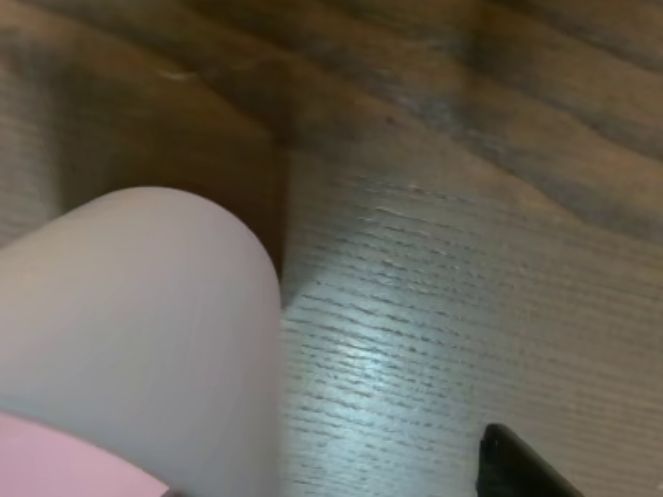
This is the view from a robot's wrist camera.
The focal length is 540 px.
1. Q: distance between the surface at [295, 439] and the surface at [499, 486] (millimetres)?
The segment joining the surface at [295, 439] and the surface at [499, 486] has a length of 111 millimetres.
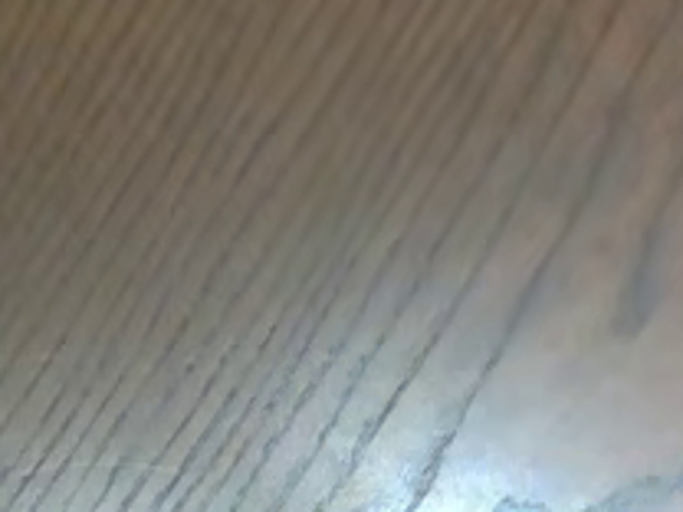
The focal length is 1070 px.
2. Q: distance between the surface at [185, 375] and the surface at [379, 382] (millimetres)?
The segment joining the surface at [185, 375] and the surface at [379, 382] has a length of 42 millimetres.
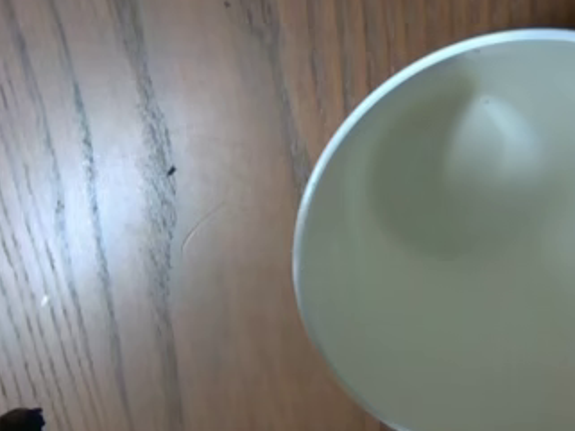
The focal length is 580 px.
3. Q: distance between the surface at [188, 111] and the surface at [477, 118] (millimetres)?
The segment joining the surface at [188, 111] and the surface at [477, 118] has a length of 89 millimetres.
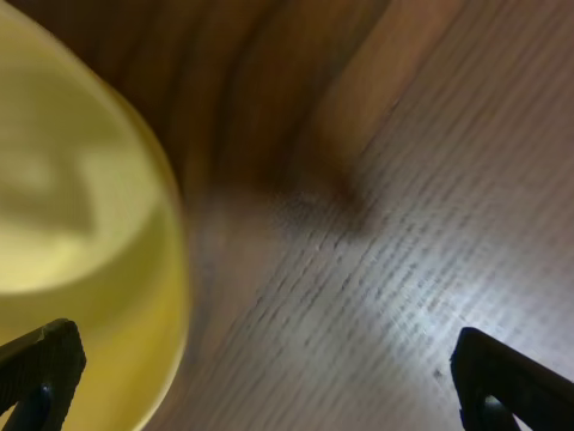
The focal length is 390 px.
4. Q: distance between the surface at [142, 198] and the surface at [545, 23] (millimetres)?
The segment joining the surface at [142, 198] and the surface at [545, 23] has a length of 121 millimetres.
